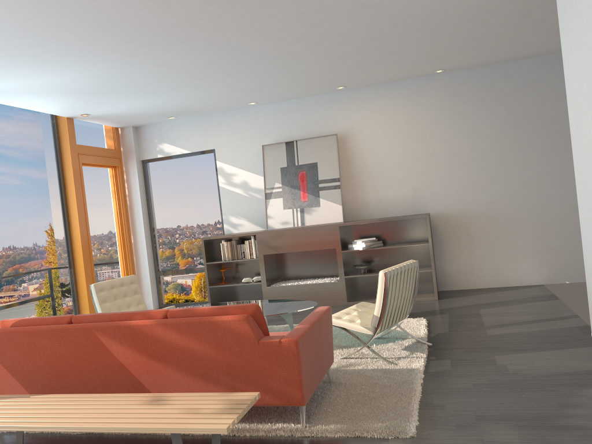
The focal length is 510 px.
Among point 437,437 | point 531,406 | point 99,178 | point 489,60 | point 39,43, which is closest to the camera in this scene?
point 437,437

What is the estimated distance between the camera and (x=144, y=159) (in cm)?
880

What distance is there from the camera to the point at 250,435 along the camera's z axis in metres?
3.31

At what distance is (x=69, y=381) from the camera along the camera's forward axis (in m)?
3.64

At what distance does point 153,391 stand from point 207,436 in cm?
48

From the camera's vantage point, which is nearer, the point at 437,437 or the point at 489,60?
the point at 437,437

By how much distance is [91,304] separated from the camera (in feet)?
24.9

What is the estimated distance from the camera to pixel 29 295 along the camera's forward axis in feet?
22.2

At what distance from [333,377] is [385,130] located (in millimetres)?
4504

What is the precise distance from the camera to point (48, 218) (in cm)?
722

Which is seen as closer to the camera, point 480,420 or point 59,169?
point 480,420

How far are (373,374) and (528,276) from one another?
13.5 feet

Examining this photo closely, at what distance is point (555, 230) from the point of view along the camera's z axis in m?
7.08

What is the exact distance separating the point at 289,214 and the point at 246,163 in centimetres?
120

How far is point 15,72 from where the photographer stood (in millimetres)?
5273

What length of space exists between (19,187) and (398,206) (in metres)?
5.27

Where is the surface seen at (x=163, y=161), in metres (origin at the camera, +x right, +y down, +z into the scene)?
(-2.28, -0.96, 8.79)

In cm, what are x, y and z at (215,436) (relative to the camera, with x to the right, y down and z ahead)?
(-49, 132, 310)

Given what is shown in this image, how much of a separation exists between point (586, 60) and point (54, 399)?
13.4ft

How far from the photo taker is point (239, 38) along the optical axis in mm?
5011

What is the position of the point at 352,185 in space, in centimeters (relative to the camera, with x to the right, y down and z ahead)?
(87, -49, 783)

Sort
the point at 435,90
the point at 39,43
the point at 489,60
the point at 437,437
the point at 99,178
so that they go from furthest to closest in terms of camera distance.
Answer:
the point at 99,178, the point at 435,90, the point at 489,60, the point at 39,43, the point at 437,437
